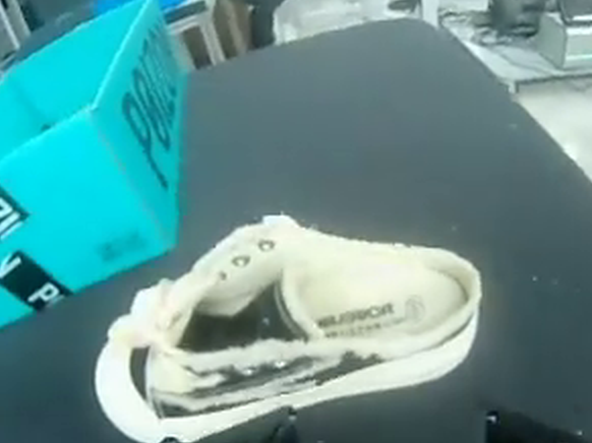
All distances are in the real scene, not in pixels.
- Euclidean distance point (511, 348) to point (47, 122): 751 millimetres.
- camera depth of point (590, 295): 250 millimetres.
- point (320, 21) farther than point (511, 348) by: 2352 millimetres.
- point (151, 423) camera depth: 232 millimetres.
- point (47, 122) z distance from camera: 648 millimetres.
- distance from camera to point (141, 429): 234 millimetres.
